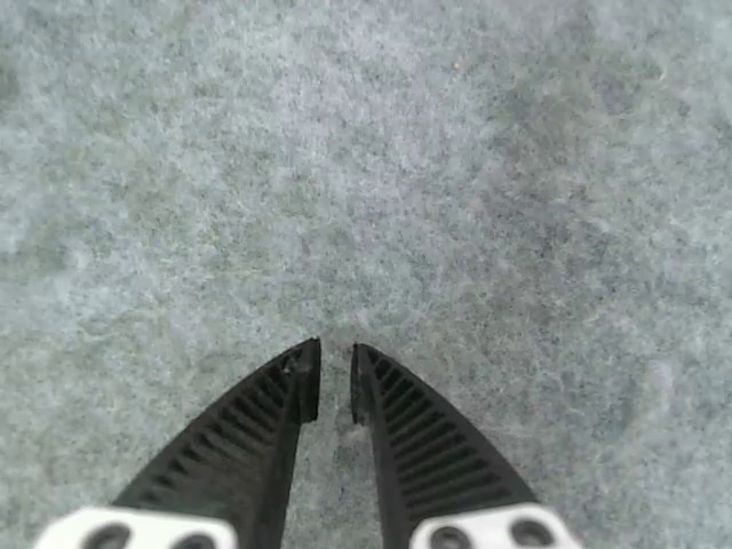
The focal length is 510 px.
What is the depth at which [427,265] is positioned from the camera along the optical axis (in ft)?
0.455

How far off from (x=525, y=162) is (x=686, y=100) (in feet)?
0.175

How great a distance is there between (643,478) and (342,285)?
99 mm

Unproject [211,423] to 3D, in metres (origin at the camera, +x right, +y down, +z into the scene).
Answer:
(-0.030, 0.027, 0.095)

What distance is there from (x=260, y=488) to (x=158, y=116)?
3.87 inches

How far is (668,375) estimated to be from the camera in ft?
0.477

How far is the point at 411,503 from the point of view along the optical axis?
0.280 ft

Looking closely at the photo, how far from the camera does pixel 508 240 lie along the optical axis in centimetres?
14.2

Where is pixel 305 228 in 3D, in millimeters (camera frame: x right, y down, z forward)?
(-18, -12, 135)

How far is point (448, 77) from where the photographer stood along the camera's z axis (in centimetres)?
14.2

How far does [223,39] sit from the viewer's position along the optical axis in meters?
0.136

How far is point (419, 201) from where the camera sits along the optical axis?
0.457 ft

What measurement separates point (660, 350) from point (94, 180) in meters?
0.158

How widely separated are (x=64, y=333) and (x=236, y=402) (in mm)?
56

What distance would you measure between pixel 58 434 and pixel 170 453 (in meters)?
0.059

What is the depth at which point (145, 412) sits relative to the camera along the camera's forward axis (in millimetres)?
129

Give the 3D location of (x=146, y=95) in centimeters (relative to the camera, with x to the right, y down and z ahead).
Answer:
(-5.9, -4.6, 13.3)

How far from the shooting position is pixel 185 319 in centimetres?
13.1
